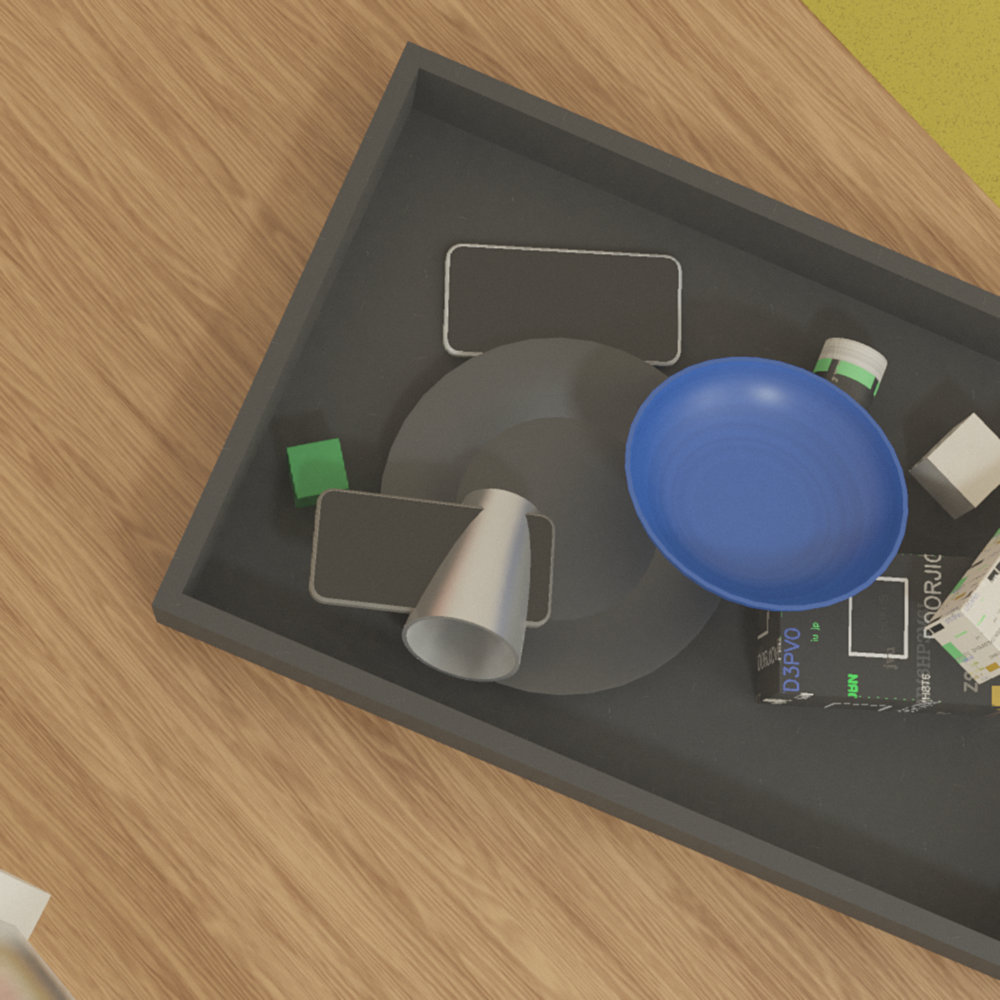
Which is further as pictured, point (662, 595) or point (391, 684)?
point (662, 595)

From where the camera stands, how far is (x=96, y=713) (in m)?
1.429

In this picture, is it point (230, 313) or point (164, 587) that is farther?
point (230, 313)

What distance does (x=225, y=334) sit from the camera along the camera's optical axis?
1.484m

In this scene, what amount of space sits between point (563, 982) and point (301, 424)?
15.56 inches

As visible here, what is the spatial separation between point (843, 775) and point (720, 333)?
304 millimetres

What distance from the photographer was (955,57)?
7.782 ft

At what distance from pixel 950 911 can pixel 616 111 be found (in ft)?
1.893

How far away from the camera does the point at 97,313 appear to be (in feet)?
4.850

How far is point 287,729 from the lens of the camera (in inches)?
56.67

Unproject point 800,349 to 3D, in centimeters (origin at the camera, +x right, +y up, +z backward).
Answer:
(20.2, 10.1, -152.1)

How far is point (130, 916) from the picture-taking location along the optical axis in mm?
1407

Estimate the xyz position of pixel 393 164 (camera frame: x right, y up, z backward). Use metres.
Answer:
(-0.071, 0.225, -1.516)

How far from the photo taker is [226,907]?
4.640ft

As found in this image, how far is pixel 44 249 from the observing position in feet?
4.864

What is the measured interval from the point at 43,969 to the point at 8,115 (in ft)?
2.238

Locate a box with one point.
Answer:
(873, 648)
